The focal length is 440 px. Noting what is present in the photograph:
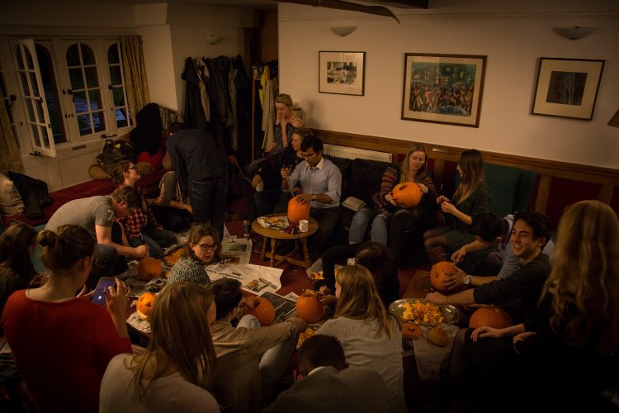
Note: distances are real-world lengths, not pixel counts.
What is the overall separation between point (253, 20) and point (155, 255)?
4.40 m

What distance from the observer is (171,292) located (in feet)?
5.72

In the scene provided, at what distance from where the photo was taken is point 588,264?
1.91m

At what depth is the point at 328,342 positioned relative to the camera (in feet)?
6.28

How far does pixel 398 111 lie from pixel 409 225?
1.82m

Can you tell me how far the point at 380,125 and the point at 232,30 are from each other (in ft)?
9.94

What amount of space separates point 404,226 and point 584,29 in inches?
97.9

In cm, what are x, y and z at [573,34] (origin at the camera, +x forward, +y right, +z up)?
(415, 250, 163)

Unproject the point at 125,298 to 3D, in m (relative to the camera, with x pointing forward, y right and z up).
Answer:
(2.38, -1.01, -0.50)

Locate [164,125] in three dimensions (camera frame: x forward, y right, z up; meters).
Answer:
(6.37, -2.11, 1.17)

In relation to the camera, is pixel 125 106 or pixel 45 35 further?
pixel 125 106

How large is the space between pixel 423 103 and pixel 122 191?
3.50m

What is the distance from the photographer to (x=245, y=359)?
2199 millimetres

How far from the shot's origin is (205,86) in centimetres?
640

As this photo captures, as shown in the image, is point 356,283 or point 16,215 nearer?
point 356,283

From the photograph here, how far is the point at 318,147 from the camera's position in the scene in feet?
15.2

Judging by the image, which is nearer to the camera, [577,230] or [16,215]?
[577,230]

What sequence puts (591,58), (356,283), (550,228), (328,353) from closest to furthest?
(328,353), (356,283), (550,228), (591,58)

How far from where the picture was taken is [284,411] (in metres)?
1.65

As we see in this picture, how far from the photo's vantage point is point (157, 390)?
5.18ft

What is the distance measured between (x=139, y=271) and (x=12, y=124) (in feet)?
9.38

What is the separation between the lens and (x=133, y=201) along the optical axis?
3.55 metres

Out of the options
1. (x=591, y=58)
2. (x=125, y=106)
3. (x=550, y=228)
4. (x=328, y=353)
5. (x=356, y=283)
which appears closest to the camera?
(x=328, y=353)
